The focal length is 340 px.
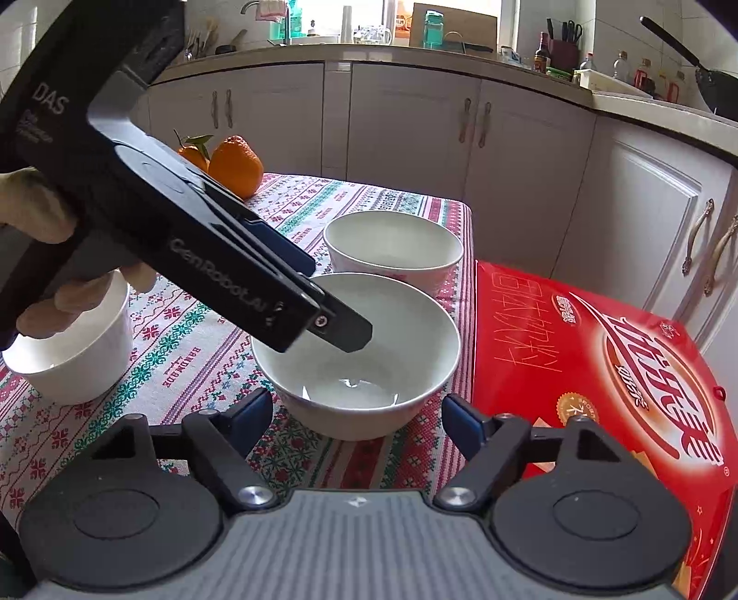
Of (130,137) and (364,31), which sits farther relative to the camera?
(364,31)

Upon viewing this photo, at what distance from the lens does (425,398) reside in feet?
0.46

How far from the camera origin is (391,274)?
0.742 ft

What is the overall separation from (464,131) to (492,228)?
1.086 ft

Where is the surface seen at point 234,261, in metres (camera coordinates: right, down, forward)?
(-0.035, -0.016, 0.092)

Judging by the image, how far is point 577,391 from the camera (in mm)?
229

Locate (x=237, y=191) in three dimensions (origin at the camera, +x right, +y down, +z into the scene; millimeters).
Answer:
(-167, -176, 438)

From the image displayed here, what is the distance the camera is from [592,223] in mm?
785

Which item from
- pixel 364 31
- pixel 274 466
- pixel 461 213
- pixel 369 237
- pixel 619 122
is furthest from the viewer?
pixel 364 31

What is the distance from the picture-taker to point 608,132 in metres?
0.65

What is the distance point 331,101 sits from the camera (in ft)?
2.97

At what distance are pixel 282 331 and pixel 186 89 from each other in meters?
1.31

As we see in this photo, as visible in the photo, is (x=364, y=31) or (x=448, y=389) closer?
(x=448, y=389)

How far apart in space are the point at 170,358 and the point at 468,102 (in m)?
0.99

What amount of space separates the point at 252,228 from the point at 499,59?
4.612 feet

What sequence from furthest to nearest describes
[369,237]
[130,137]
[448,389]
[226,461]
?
1. [369,237]
2. [448,389]
3. [130,137]
4. [226,461]

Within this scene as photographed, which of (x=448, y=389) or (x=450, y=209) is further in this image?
(x=450, y=209)

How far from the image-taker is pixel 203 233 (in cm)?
8.5

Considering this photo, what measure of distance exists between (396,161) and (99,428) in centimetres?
103.4

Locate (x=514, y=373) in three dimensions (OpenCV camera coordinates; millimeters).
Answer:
(121, 44, 243)

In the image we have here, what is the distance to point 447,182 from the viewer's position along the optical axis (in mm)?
991

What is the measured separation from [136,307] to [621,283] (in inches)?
34.33

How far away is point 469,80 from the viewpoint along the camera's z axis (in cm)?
77.2
